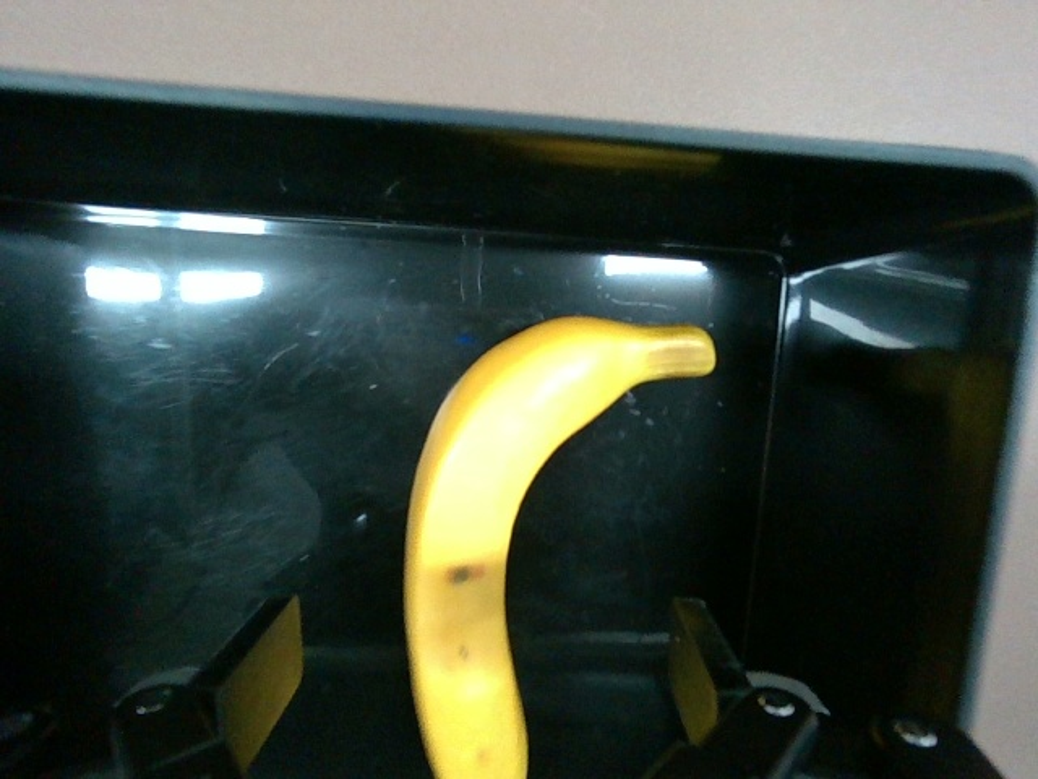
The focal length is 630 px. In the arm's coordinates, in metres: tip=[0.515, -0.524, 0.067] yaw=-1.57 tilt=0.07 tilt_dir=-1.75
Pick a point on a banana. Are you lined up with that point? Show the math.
Banana: pixel (471, 536)
Spot straight below the gripper: (483, 587)
Offset right in the picture ≈ -0.004 m
Offset up in the picture ≈ 0.017 m
Picture right, in the arm's axes = (cos(yaw), sin(yaw)) = (cos(-1.57), sin(-1.57)) = (0.001, -1.000)
Picture up, in the arm's axes = (-sin(yaw), cos(yaw)) = (1.000, 0.001)
Move = offset right × picture right + offset up × picture up = -0.004 × (0.001, -1.000) + 0.017 × (1.000, 0.001) = (0.017, 0.004) m
Target = tip + move = (0.515, -0.524) + (0.017, 0.004) = (0.532, -0.520) m
Length of the move = √(0.017² + 0.004²) = 0.017 m
Lined up (within 0.02 m)? 0.017 < 0.02, so yes
